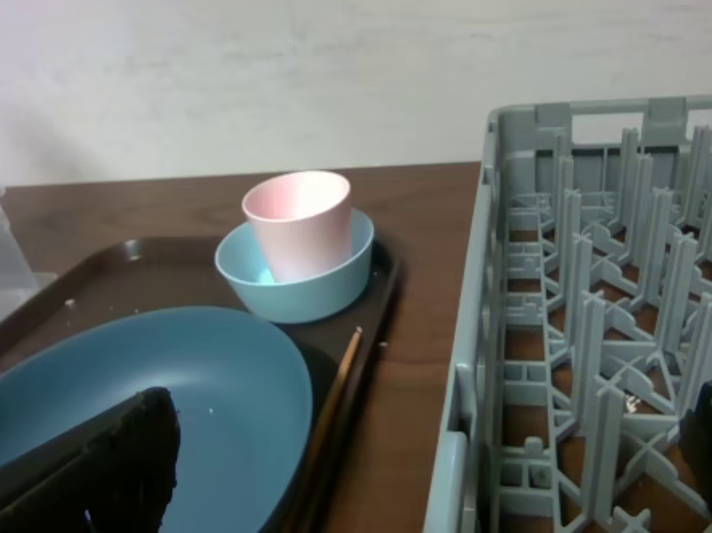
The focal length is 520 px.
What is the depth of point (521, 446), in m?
0.264
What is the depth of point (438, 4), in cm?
53.3
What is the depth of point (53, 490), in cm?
6.5
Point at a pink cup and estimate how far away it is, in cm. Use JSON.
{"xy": [316, 237], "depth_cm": 35.0}
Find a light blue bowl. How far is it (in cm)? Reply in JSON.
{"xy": [297, 301], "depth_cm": 36.0}
